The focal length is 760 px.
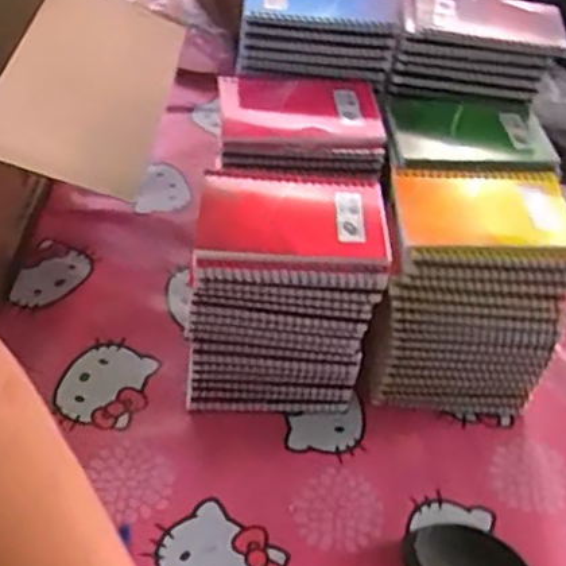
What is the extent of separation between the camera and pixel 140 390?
65.2cm

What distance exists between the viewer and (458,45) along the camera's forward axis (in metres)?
0.63

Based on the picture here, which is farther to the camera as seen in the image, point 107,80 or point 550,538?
point 107,80

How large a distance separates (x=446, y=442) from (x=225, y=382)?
0.19 metres

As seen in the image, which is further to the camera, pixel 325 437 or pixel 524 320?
pixel 325 437

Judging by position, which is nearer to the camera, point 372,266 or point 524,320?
point 372,266

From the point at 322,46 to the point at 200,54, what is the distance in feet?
1.24

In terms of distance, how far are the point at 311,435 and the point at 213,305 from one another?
0.15m

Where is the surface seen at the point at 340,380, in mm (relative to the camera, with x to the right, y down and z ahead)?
(46, 77, 618)

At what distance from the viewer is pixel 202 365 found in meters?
0.62

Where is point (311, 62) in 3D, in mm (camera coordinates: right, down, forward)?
(26, -196, 665)

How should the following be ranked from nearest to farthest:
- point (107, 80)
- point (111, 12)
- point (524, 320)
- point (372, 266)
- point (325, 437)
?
1. point (372, 266)
2. point (524, 320)
3. point (325, 437)
4. point (107, 80)
5. point (111, 12)

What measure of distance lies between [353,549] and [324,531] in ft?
0.08

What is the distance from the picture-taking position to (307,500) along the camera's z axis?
1.965ft

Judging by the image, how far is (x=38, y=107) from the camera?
65.9cm

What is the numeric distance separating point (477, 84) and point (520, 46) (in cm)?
5.4

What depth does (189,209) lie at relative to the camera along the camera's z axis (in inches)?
31.32

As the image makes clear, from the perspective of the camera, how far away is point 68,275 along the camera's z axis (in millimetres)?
722

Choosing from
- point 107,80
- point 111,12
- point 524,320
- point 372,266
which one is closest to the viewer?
point 372,266

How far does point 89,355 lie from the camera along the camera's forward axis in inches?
26.17

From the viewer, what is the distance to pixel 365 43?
64.9 centimetres

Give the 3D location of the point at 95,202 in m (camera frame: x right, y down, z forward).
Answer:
(-0.193, -0.083, 0.790)

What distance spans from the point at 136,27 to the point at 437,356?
455mm
